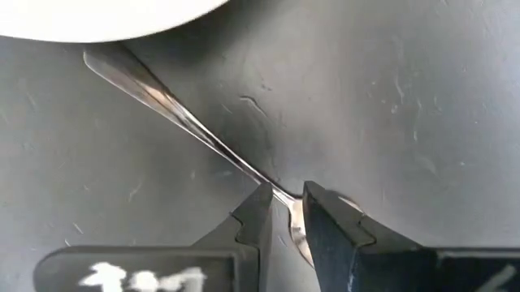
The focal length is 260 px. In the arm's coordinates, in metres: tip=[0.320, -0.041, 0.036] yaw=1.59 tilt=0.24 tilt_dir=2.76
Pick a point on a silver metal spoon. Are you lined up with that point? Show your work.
Silver metal spoon: pixel (109, 59)
Where the gripper would land: (271, 167)
Offset right in the picture ≈ -0.087 m
Offset up in the picture ≈ 0.060 m
Picture right, in the arm's axes = (cos(yaw), sin(yaw)) = (cos(1.59), sin(1.59)) = (-0.019, 1.000)
Picture up, in the arm's axes = (-sin(yaw), cos(yaw)) = (-1.000, -0.019)
Move = offset right × picture right + offset up × picture up = -0.087 × (-0.019, 1.000) + 0.060 × (-1.000, -0.019) = (-0.058, -0.088) m
Goal = tip + move = (0.320, -0.041) + (-0.058, -0.088) = (0.262, -0.129) m
Distance to move = √((-0.058)² + (-0.088)²) = 0.105 m
Lined up (within 0.02 m)? 0.105 ≥ 0.02, so no
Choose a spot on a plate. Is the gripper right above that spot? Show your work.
Plate: pixel (54, 20)
Where the gripper would land: (271, 167)
Offset right in the picture ≈ -0.081 m
Offset up in the picture ≈ 0.064 m
Picture right, in the arm's axes = (cos(yaw), sin(yaw)) = (cos(1.59), sin(1.59)) = (-0.019, 1.000)
Picture up, in the arm's axes = (-sin(yaw), cos(yaw)) = (-1.000, -0.019)
Move = offset right × picture right + offset up × picture up = -0.081 × (-0.019, 1.000) + 0.064 × (-1.000, -0.019) = (-0.062, -0.082) m
Goal = tip + move = (0.320, -0.041) + (-0.062, -0.082) = (0.258, -0.123) m
Distance to move = √((-0.062)² + (-0.082)²) = 0.103 m
Lined up (within 0.02 m)? 0.103 ≥ 0.02, so no
